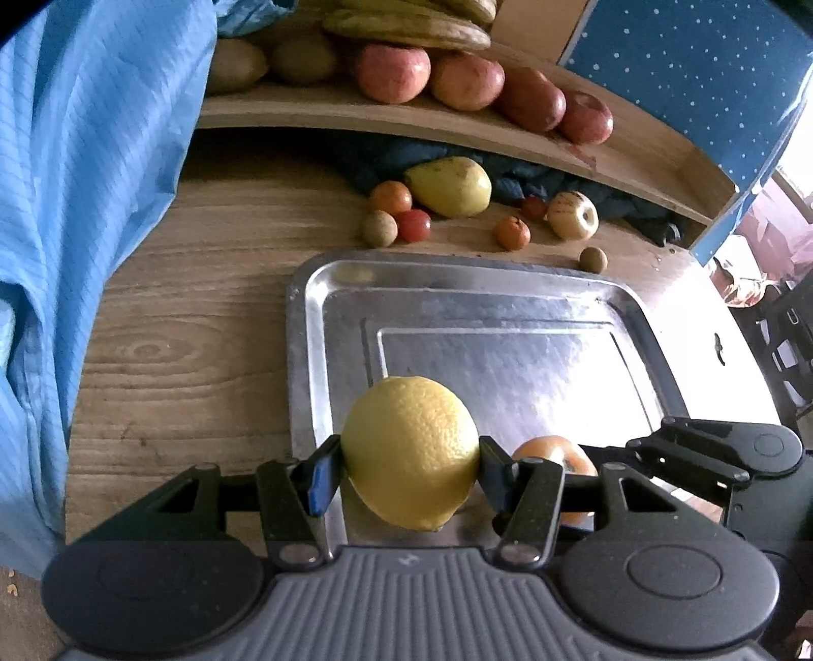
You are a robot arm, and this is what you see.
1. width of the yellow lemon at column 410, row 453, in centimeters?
It measures about 5.2 cm.
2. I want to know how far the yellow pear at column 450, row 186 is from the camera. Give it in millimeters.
I'd estimate 264 mm.
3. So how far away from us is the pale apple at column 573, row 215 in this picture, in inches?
I'd say 12.0 in.
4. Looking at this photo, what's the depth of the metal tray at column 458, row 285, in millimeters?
Somewhere near 255 mm.
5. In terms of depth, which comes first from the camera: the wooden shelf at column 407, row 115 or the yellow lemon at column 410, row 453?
I'd say the yellow lemon.
